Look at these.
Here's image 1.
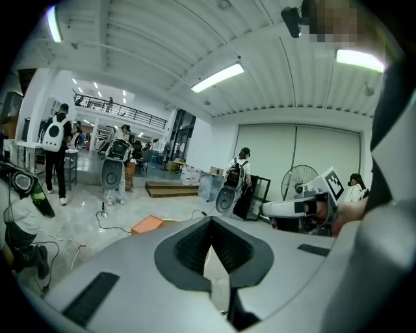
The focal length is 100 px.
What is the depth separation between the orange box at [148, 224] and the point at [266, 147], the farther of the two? 1.9m
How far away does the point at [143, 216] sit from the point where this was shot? 1.4m
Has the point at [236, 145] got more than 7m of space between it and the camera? nope
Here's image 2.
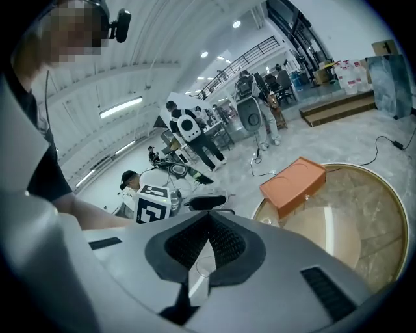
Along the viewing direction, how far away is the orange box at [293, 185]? 0.3m
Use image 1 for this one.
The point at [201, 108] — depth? 3.2m
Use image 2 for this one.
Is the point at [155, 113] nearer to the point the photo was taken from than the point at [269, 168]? nope
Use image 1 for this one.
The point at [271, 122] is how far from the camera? 2.3m
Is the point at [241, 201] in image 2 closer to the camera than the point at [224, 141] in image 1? yep
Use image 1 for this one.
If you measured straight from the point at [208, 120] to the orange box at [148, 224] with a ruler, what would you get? 3.8m
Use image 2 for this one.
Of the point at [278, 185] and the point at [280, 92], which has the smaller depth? the point at [278, 185]
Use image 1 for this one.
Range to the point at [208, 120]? 3.6m
